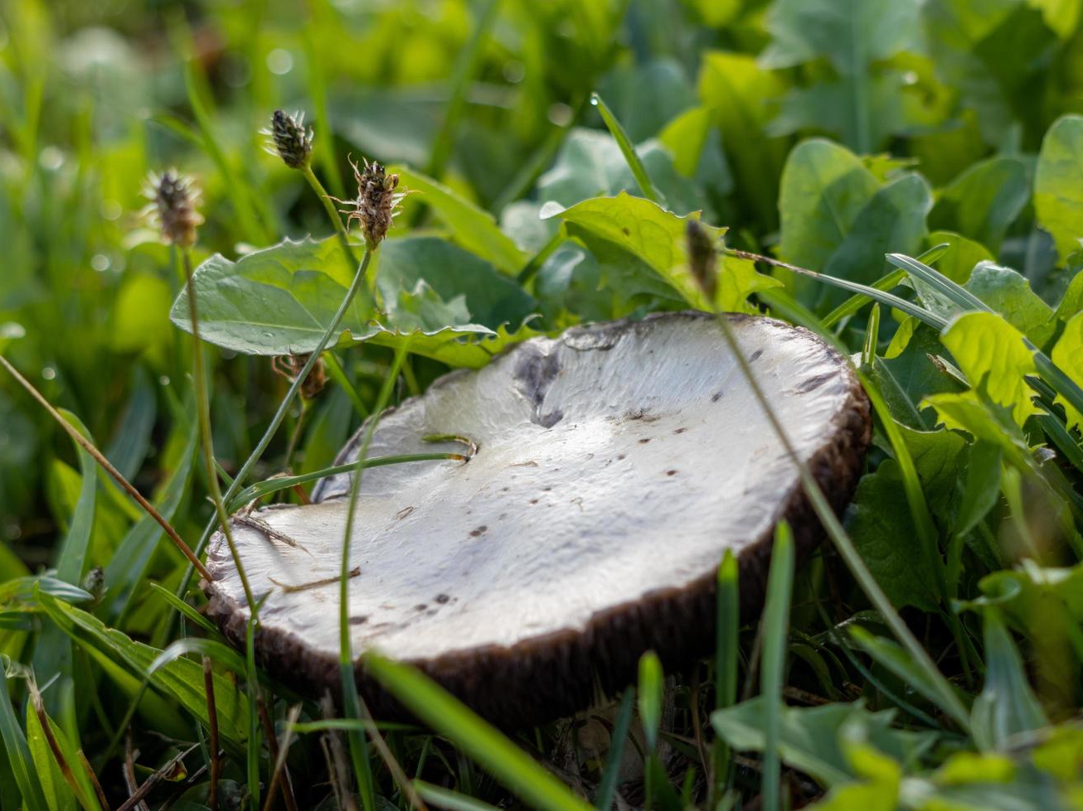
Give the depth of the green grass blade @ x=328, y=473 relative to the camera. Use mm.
264
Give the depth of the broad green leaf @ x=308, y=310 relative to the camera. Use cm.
28.8
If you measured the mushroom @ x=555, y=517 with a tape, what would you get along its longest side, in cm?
10.0
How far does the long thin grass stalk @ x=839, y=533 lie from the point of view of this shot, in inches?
8.5
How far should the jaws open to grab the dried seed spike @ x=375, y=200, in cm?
0.9
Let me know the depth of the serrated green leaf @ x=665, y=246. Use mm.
279
